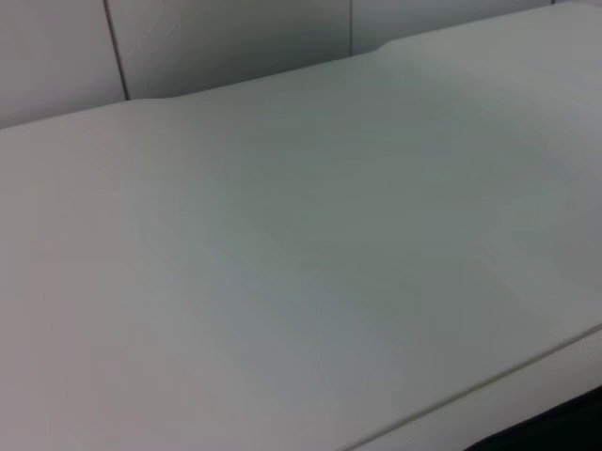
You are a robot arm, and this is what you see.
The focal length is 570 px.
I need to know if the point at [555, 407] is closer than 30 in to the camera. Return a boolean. true
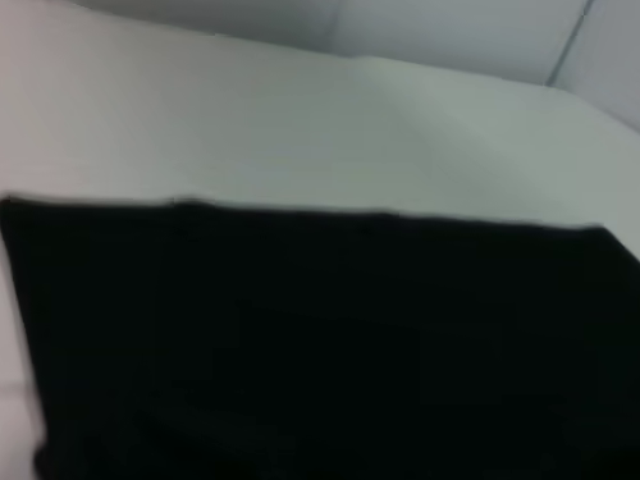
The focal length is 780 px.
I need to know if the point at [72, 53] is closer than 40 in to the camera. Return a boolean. true
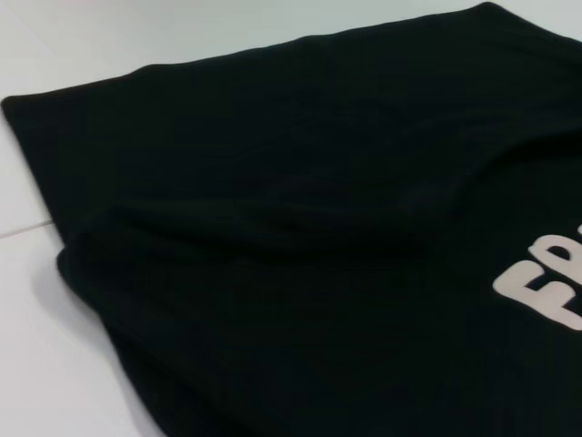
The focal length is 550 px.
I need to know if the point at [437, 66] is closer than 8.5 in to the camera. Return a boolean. false
